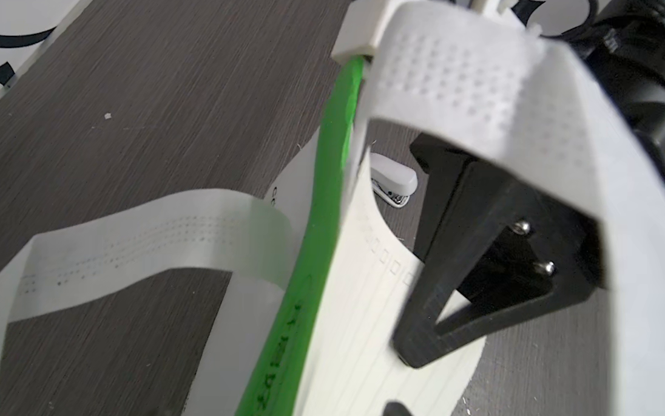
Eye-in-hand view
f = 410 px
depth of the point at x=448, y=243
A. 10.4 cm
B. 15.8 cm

B.

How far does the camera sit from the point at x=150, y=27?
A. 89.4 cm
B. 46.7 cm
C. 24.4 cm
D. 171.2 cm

B.

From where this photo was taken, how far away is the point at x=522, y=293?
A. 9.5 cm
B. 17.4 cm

B.

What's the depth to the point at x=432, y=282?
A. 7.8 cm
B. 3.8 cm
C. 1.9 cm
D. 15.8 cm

D.

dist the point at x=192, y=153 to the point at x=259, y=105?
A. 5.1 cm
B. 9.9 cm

B.

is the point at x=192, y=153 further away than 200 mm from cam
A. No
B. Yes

B.

